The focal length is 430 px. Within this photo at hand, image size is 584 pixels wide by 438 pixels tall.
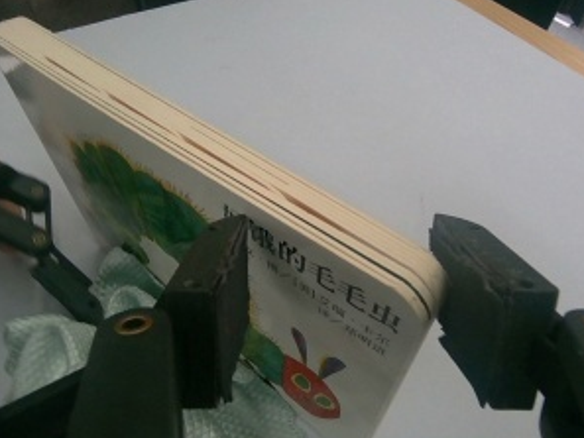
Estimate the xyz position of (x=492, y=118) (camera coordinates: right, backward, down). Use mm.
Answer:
(149, -314, -75)

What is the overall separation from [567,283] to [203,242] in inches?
8.52

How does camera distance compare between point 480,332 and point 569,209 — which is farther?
point 569,209

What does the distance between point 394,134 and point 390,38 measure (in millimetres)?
139

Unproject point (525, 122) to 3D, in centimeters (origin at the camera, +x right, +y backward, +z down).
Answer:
(17.2, -31.0, -7.1)

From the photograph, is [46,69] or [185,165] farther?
[46,69]

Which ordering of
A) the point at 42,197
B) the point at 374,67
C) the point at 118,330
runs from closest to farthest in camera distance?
the point at 118,330 < the point at 42,197 < the point at 374,67

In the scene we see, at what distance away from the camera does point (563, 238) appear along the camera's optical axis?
0.796 feet

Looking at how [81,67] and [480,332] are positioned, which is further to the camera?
[81,67]

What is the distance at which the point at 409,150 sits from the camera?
0.967 feet

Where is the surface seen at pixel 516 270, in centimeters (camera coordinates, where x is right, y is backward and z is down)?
(4.0, -7.4, 0.9)

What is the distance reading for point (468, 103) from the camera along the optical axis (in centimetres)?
32.7

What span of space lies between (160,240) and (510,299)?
0.144 metres

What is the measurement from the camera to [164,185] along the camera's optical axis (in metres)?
0.138

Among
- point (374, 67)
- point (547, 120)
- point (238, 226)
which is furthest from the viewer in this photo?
point (374, 67)

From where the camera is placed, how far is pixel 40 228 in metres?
0.190

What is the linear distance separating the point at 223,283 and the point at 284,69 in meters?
0.321

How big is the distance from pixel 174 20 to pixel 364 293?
42.3 cm

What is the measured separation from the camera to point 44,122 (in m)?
0.184

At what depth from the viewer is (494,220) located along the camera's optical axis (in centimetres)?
25.3

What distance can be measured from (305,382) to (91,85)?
0.430 ft

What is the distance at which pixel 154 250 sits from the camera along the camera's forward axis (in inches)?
7.60

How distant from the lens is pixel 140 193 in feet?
0.538
